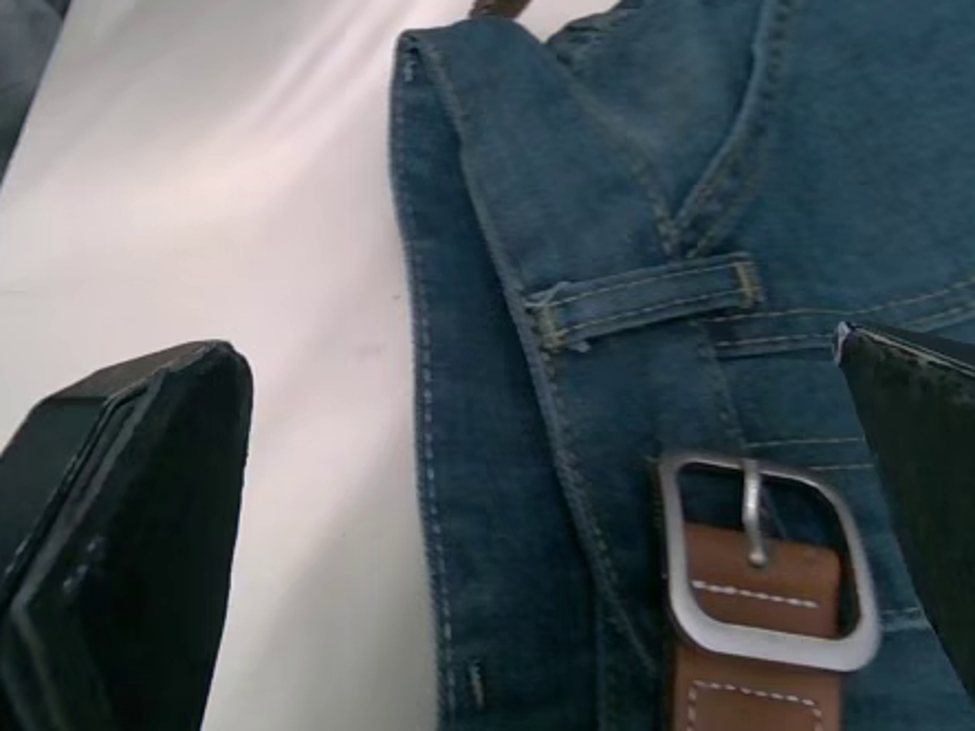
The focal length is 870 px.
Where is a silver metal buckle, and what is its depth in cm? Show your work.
Location: (767, 648)
Edge pixels: (762, 463), (778, 661)
Size in pixels = √((778 − 762)² + (661 − 463)²) = 199 px
True size ≈ 3.5 cm
Distance = focal length × true size / size in pixels = 870 × 3.5 / 199 = 15.3 cm
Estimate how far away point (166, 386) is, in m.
0.077
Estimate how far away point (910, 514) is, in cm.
8.8
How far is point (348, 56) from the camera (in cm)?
29.5
